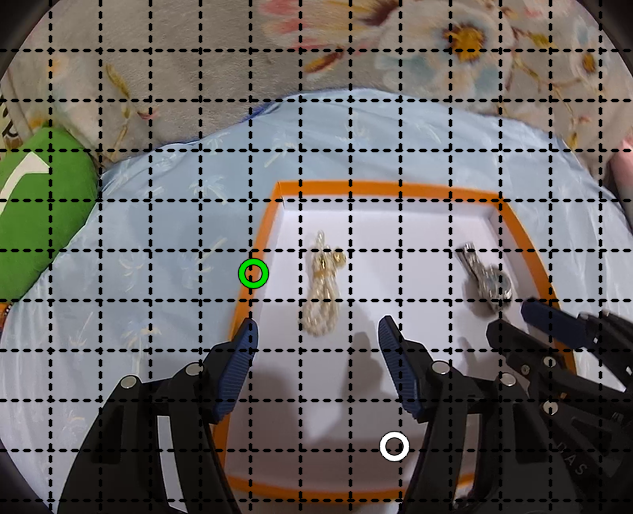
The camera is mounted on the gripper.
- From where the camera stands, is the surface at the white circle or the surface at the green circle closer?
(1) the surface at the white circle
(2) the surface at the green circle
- 1
